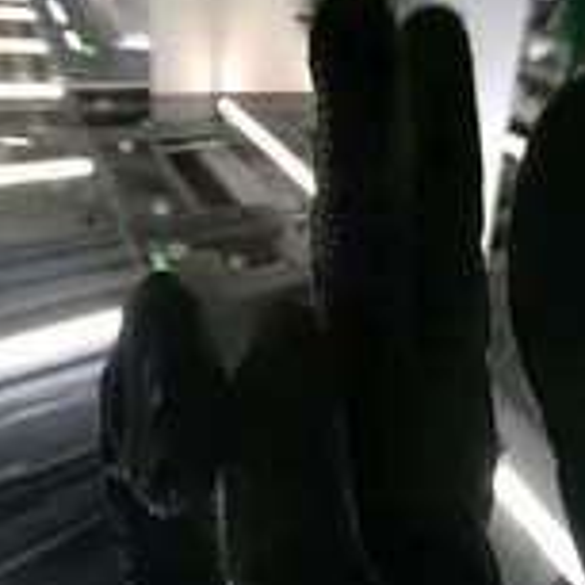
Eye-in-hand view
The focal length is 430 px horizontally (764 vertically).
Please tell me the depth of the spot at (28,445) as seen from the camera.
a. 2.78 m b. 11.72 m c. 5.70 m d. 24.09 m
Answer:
a. 2.78 m
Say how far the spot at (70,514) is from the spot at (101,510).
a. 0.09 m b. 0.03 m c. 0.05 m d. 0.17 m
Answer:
d. 0.17 m
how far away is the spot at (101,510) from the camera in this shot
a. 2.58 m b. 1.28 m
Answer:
a. 2.58 m
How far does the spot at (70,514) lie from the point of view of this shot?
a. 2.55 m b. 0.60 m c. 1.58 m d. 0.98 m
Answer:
a. 2.55 m
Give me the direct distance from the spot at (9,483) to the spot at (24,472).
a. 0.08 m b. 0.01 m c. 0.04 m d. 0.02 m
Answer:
a. 0.08 m
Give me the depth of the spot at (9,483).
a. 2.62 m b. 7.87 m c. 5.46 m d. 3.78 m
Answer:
a. 2.62 m
